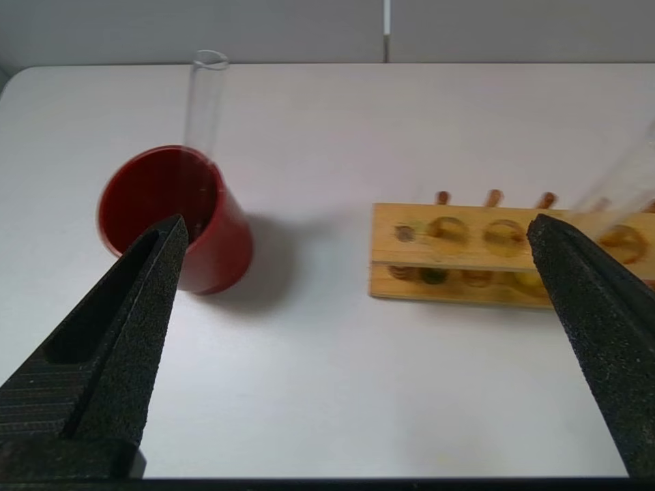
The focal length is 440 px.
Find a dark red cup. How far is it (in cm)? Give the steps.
Position in the image: (168, 183)
Endpoints: (111, 179), (251, 252)
Apparent size = sqrt((251 - 111)^2 + (252 - 179)^2) = 158 px
True size: about 10.8 cm
Depth = focal length * true size / apparent size = 440 * 10.8 / 158 = 30.1 cm
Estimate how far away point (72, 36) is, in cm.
41.6
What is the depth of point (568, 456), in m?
0.273
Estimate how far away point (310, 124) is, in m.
0.391
